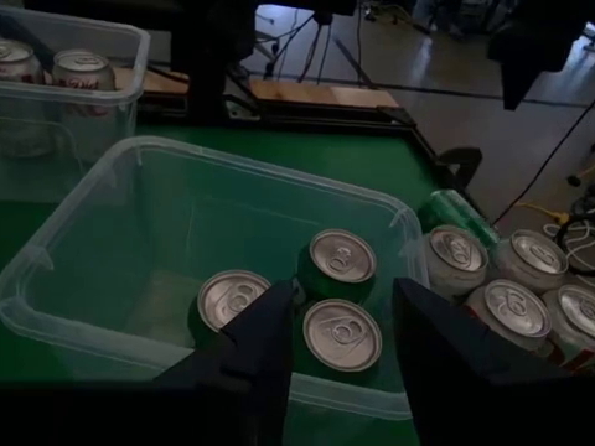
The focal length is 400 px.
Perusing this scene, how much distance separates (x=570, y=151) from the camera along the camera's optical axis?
2.787m

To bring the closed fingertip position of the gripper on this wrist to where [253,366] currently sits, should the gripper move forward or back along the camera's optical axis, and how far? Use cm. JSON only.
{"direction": "back", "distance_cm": 4.8}

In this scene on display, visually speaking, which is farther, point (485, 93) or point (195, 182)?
point (485, 93)

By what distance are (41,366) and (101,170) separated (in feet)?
0.568

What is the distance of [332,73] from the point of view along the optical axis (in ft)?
9.316

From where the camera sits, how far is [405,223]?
32.7 centimetres

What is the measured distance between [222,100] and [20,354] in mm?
436

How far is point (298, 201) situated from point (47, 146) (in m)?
0.256

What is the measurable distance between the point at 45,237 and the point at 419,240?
25.1cm

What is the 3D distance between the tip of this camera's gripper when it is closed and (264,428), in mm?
47

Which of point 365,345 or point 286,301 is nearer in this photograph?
point 286,301

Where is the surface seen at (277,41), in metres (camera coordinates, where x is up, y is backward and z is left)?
(1.248, -2.775, 0.141)

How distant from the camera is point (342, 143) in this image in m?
0.670

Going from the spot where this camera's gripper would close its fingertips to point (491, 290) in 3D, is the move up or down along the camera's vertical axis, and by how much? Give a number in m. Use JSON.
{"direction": "down", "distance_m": 0.036}

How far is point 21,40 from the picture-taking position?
459mm

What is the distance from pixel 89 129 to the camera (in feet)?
1.268

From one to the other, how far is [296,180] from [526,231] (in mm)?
237

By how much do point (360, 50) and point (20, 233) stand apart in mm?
3304

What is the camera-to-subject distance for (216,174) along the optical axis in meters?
0.340

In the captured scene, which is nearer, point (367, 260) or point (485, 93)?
point (367, 260)

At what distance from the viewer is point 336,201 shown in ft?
1.132

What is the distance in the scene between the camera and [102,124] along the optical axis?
1.261 ft

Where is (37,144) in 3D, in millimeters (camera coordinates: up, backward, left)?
(77, -388, 252)

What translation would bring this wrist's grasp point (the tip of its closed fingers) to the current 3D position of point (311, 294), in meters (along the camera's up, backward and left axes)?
(-0.035, -0.196, -0.001)

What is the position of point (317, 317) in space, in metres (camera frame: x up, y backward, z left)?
(-0.063, -0.268, -0.013)

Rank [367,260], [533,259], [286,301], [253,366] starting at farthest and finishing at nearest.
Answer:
[533,259]
[367,260]
[286,301]
[253,366]

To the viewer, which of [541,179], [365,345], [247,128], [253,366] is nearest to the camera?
[253,366]
